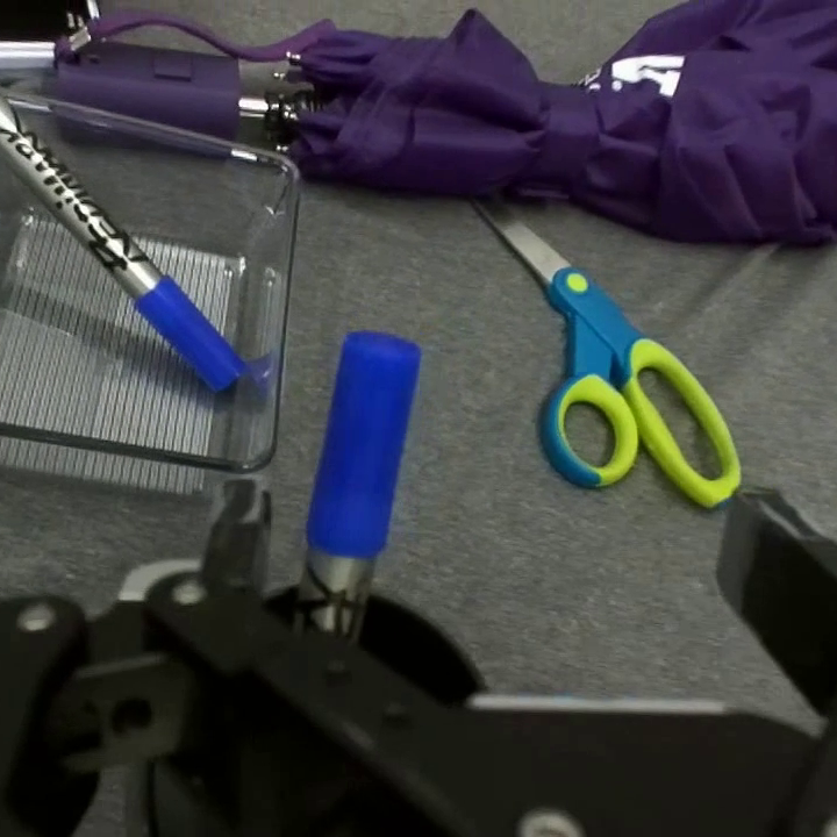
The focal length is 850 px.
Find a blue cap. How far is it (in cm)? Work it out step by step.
Pixel: (373, 376)
Edge pixels: (342, 555), (384, 334)
Span in pixels = √((384 − 342)² + (555 − 334)²) = 225 px
True span ≈ 4.2 cm
Depth = focal length × true span / span in pixels = 850 × 4.2 / 225 = 15.9 cm
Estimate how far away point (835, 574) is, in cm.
12.6
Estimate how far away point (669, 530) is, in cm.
36.1
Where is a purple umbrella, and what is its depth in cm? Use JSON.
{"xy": [741, 135], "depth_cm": 39.2}
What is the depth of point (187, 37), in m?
0.396
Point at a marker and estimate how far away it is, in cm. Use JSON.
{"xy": [219, 362], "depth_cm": 31.5}
